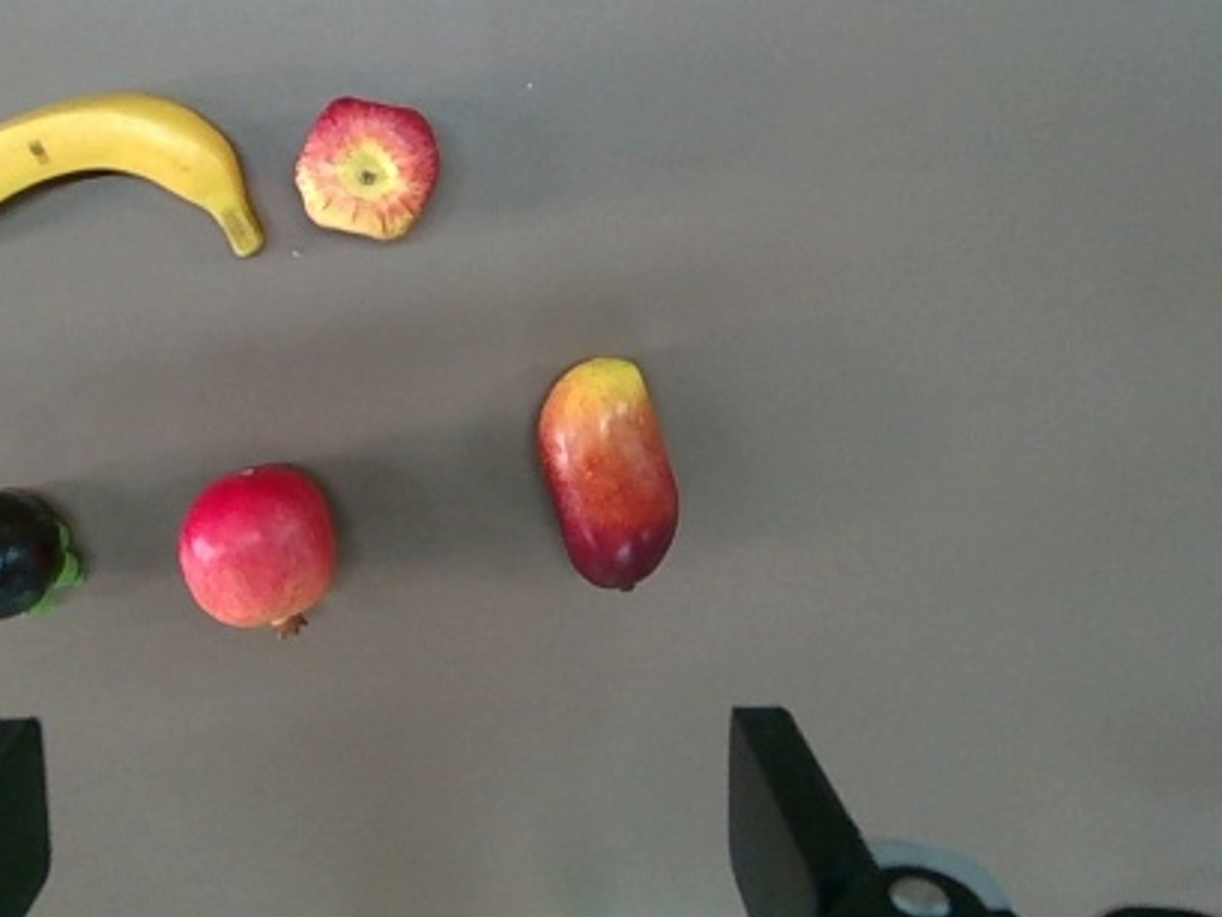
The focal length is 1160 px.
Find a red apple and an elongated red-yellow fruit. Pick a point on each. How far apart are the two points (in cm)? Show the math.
Red apple: pixel (371, 159), depth ≈ 52.4 cm
Elongated red-yellow fruit: pixel (602, 449), depth ≈ 57.3 cm
Offset across the image ≈ 17.5 cm
Depth offset = 57.3 - 52.4 = 4.9 cm
Total distance = sqrt(offset across the image^2 + depth offset^2) = sqrt(17.5^2 + 4.9^2) = 18.2 cm
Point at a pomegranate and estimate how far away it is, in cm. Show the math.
Pixel: (258, 533)
Edges: (256, 467), (256, 625)
Span in pixels = 625 - 467 = 158 px
Physical span ≈ 7.7 cm
Depth = focal length * physical span / span in pixels = 1160 * 7.7 / 158 = 56.5 cm
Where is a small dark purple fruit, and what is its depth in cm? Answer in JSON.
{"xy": [4, 554], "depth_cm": 56.6}
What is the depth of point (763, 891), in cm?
13.0
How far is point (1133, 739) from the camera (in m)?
0.682
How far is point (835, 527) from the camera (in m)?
0.641
